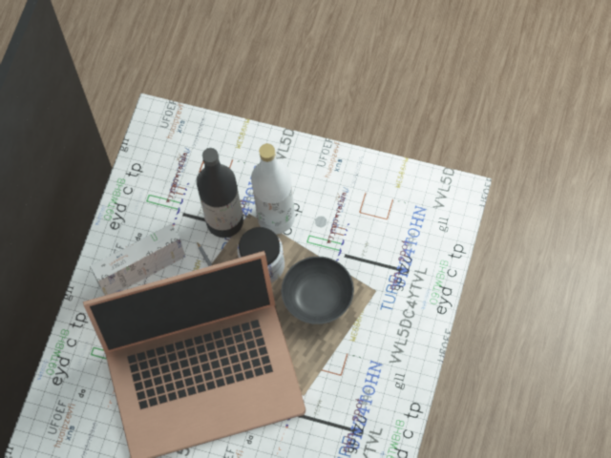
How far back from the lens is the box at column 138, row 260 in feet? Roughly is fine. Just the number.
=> 9
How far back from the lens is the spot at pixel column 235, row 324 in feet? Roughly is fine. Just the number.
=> 10
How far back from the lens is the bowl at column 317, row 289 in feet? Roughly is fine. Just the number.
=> 10
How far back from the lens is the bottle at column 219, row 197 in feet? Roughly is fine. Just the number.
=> 9
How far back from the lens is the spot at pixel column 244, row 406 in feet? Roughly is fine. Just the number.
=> 9
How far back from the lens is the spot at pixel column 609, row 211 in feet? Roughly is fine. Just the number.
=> 12
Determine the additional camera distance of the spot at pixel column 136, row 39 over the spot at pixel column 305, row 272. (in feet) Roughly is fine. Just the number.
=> 3
